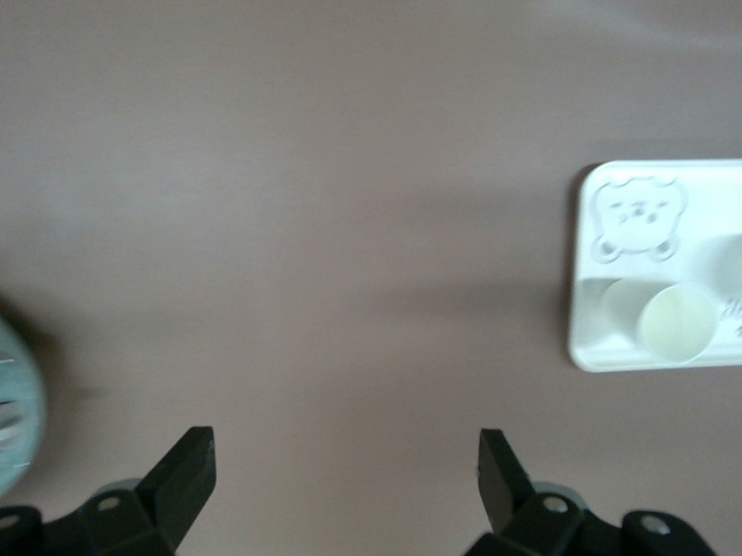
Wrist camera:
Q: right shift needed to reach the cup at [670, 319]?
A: Yes
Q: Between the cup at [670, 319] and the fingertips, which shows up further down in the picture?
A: The fingertips
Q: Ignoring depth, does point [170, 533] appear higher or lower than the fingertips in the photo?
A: Lower
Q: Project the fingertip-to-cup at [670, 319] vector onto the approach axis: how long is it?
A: 9.9 inches
